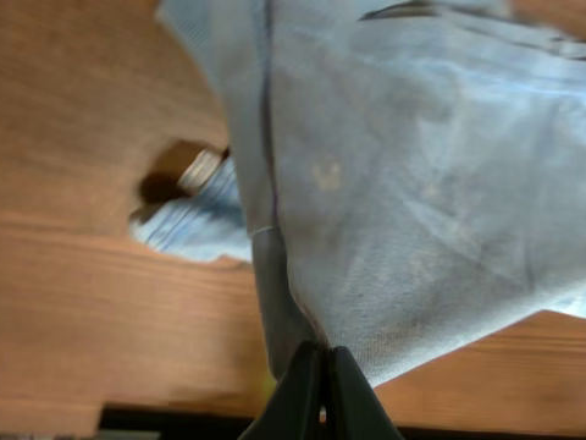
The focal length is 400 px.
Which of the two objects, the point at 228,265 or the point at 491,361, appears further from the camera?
the point at 491,361

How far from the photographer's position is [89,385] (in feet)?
1.08

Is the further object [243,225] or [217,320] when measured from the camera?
[217,320]

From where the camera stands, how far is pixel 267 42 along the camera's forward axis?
16.7cm

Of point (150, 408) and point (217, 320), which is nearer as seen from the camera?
point (217, 320)

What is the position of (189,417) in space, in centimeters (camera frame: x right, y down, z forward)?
(-9.6, 18.6, 38.0)

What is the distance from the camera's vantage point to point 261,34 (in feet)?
0.54

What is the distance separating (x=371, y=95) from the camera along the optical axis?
0.18m

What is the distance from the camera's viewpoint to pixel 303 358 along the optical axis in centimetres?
8.1

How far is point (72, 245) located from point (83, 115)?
3.29 inches

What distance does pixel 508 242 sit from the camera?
23.1 cm

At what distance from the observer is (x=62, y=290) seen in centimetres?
25.8

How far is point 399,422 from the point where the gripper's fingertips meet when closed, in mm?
408

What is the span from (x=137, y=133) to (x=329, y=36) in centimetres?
10.0

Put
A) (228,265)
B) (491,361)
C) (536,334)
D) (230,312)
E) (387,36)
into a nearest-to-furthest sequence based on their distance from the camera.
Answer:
(387,36) < (228,265) < (230,312) < (536,334) < (491,361)

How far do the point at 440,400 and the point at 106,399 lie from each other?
0.32 meters

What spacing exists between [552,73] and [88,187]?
0.791 ft

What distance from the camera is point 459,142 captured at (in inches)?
7.92

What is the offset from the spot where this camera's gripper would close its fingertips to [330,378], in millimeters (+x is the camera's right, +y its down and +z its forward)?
(0, -3, -19)

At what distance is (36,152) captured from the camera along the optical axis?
7.77 inches

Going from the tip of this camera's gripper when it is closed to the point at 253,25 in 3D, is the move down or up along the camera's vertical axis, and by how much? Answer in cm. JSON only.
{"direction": "up", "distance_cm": 11.3}

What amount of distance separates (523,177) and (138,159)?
21.1 cm

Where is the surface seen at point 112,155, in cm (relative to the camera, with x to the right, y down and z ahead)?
(-8.8, -3.1, 20.1)

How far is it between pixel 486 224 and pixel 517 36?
10.1 cm

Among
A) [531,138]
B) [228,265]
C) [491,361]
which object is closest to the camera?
[531,138]

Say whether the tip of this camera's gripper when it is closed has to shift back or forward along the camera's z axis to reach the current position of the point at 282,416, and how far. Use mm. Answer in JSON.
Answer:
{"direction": "back", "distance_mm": 35}

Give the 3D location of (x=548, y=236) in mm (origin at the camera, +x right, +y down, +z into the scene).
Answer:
(162, 10, 238)
